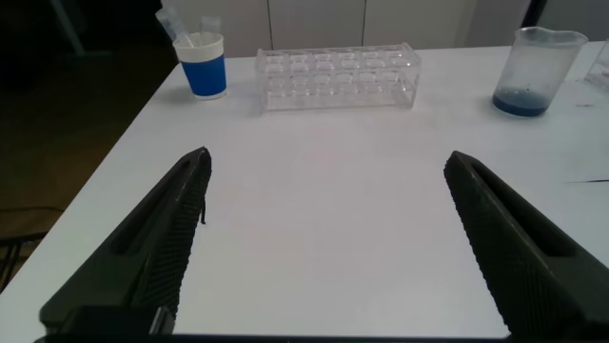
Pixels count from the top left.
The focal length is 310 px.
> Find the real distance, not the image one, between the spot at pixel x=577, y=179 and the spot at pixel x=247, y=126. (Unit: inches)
16.2
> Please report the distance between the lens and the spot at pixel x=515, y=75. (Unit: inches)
16.4
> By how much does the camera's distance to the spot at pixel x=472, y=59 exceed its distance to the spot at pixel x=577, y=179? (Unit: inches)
10.2
